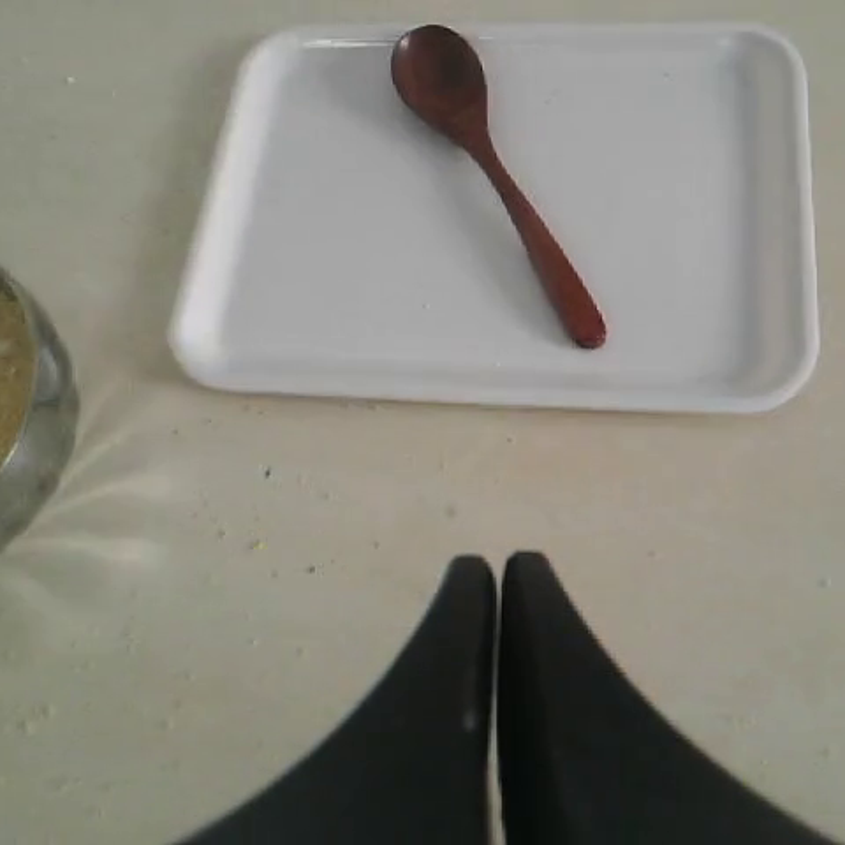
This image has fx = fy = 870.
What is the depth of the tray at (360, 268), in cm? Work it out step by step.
Actual span ≈ 26.7 cm
Edge pixels: (201, 218), (810, 218)
Apparent span = 810 - 201 = 609 px
Distance from the camera = focal length * actual span / apparent span = 870 * 26.7 / 609 = 38.1 cm
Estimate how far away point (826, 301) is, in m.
0.355
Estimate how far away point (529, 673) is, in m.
0.086
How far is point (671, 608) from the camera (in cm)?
31.3
